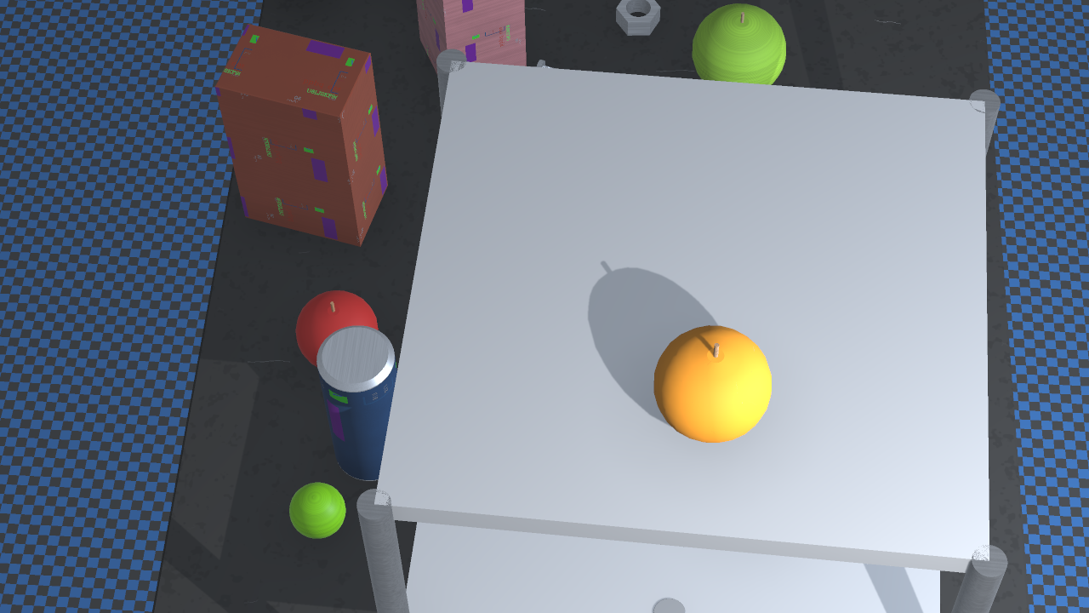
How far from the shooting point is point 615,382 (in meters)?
1.10

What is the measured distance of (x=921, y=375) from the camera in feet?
3.62

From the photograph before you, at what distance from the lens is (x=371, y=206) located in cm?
159.5

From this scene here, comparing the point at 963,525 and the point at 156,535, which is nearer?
the point at 963,525

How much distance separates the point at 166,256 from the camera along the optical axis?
2.37 meters

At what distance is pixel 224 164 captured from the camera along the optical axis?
244.5 cm

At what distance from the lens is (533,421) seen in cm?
109.2

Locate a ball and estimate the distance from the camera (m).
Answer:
(317, 510), 1.426 m

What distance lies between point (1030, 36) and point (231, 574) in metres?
1.47

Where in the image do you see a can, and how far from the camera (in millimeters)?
(357, 396), 1376 millimeters

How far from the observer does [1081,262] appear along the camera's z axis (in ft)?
7.71

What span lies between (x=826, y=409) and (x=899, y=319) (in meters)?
0.07

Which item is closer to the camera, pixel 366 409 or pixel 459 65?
pixel 459 65

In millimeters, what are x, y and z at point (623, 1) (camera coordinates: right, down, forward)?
(66, -255, 1707)

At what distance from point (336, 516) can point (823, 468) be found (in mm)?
468

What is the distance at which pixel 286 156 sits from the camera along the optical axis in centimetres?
152.1

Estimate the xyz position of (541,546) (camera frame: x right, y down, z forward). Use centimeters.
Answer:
(-0.2, 14.6, 124.2)

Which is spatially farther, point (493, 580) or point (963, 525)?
point (493, 580)

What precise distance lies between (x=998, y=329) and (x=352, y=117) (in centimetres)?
51.1
